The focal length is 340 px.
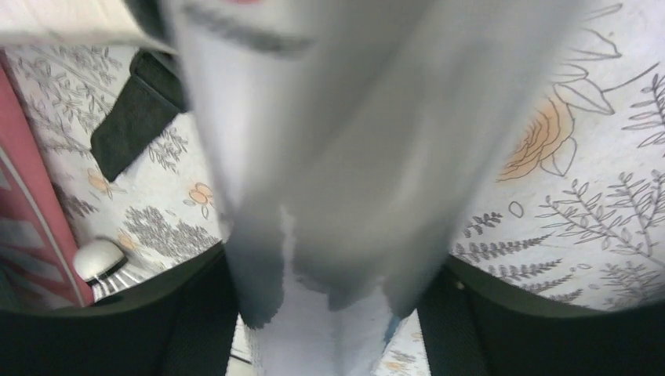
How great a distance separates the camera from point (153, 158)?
15.5cm

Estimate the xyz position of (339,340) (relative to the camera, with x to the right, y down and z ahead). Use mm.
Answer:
(2, 48, 109)

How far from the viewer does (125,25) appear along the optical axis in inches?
2.56

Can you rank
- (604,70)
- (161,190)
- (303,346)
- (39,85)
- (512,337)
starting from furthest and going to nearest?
(161,190) > (39,85) > (303,346) > (604,70) > (512,337)

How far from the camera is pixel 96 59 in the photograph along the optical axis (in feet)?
0.401

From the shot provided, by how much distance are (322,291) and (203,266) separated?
0.118 ft

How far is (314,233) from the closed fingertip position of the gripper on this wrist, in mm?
66

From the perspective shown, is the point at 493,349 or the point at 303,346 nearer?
the point at 493,349

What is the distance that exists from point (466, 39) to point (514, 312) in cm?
6.1

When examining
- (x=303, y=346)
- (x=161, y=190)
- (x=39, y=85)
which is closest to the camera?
(x=303, y=346)

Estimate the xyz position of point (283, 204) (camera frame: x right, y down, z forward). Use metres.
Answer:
(-0.012, 0.003, 0.081)

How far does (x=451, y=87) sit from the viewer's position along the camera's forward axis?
8.1 centimetres

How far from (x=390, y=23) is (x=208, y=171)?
4.30 inches

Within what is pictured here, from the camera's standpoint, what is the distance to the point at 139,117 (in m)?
0.134

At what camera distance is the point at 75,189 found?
0.189 m

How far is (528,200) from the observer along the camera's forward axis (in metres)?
0.123

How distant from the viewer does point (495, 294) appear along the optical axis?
77 mm

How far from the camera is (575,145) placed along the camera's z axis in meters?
0.104

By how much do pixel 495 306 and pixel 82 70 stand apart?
15.8 cm

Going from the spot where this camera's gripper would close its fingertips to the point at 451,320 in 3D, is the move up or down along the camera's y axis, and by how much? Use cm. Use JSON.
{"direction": "down", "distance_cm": 1.8}

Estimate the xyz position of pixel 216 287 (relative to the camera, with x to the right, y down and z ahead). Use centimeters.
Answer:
(-3.7, 3.0, 10.5)

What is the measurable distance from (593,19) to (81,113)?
0.603 feet

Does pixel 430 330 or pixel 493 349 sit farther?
pixel 430 330

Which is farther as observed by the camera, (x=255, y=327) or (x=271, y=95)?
(x=255, y=327)

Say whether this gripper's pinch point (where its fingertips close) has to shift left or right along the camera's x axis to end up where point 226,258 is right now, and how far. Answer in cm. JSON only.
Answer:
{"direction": "left", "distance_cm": 3.4}

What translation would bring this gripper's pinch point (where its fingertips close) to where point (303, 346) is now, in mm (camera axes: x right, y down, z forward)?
(-8, 33, -36)
